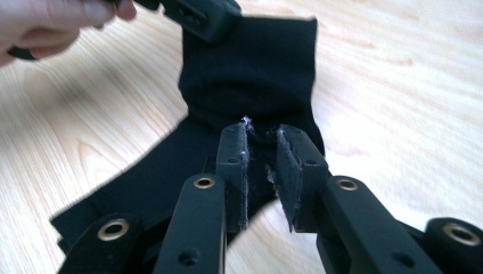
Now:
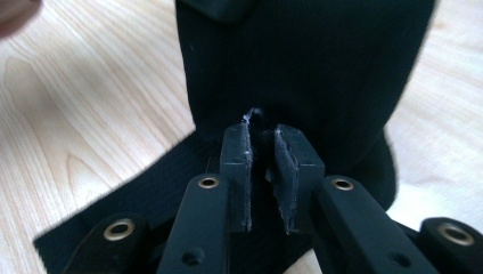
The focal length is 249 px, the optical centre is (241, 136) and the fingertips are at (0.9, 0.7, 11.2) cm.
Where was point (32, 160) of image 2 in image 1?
[49, 146]
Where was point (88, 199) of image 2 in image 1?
[96, 174]
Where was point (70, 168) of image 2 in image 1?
[81, 152]
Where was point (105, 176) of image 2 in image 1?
[110, 157]
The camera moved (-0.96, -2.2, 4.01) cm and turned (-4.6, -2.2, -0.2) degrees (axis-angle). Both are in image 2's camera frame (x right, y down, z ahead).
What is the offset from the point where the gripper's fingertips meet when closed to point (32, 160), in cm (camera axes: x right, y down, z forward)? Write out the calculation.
Match in image 1: (49, 146)
Lens distortion: small
Without the rotation = (49, 146) rotated by (4.6, 2.2, 0.2) degrees = (64, 125)
Parallax in y = 125 − 160 = -35 px
Pixels from centre = 125 − 136 = -11 px
Depth = (focal length × move down − pixels from centre × move ahead) / parallax = (249 × (-2.2) − (-11) × 4.01) / (-35) = (-547.8 − (-44.11)) / (-35) = -503.69 / (-35) = 14.4 cm
Right of the camera = (x − centre x) × depth / focal length = (32 − 241) × 14.4 / 249 = -12.1 cm
Down from the camera = (y − centre y) × depth / focal length = (160 − 136) × 14.4 / 249 = 1.4 cm
From the fingertips = (right, down, depth) − fingertips = (-12.1, 1.4, 14.4) − (0.9, 0.7, 11.2) = (-13.0, 0.7, 3.2) cm
Between the fingers? no
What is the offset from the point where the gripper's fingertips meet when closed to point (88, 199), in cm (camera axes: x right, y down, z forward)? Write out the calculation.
Match in image 1: (96, 174)
Lens distortion: small
Without the rotation = (96, 174) rotated by (4.6, 2.2, 0.2) degrees = (110, 153)
Parallax in y = 153 − 199 = -46 px
Pixels from centre = 153 − 136 = 17 px
Depth = (focal length × move down − pixels from centre × move ahead) / parallax = (249 × (-2.2) − 17 × 4.01) / (-46) = (-547.8 − 68.17) / (-46) = -615.97 / (-46) = 13.4 cm
Right of the camera = (x − centre x) × depth / focal length = (88 − 241) × 13.4 / 249 = -8.2 cm
Down from the camera = (y − centre y) × depth / focal length = (199 − 136) × 13.4 / 249 = 3.4 cm
From the fingertips = (right, down, depth) − fingertips = (-8.2, 3.4, 13.4) − (0.9, 0.7, 11.2) = (-9.1, 2.7, 2.2) cm
Between the fingers? no
